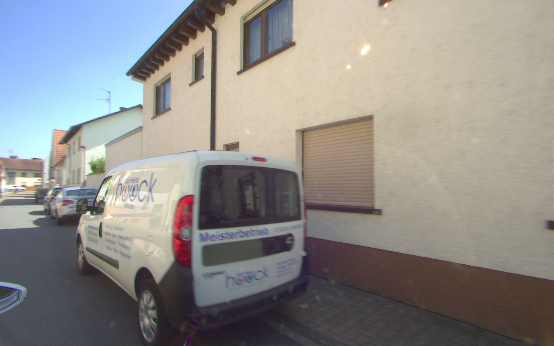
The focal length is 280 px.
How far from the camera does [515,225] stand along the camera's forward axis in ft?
9.53

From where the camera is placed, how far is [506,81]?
118 inches

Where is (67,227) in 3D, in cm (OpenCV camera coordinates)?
(-782, 175, 1055)

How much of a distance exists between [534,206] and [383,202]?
1.57 metres

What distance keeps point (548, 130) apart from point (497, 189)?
683mm

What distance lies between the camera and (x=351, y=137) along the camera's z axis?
179 inches

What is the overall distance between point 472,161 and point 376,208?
131cm

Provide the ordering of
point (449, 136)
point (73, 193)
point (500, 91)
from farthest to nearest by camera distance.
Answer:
point (73, 193) > point (449, 136) > point (500, 91)

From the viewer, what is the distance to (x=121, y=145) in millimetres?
14801

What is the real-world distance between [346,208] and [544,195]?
2.31 meters

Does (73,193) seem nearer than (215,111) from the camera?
No

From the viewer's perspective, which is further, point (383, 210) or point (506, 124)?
point (383, 210)

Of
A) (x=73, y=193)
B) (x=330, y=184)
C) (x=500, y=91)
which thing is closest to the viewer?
(x=500, y=91)

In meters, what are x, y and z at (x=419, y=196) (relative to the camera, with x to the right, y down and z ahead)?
(1.82, 0.22, 3.62)

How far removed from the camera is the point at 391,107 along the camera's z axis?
3.92 meters

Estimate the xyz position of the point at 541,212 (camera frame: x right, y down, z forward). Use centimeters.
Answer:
(257, 32, 276)

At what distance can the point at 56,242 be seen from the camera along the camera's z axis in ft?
24.9

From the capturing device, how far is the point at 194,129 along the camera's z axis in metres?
8.40

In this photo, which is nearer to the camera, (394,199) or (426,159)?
(426,159)

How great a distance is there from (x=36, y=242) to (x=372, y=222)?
851 centimetres

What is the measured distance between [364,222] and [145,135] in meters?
10.5

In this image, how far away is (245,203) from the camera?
345 cm

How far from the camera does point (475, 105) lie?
10.5ft
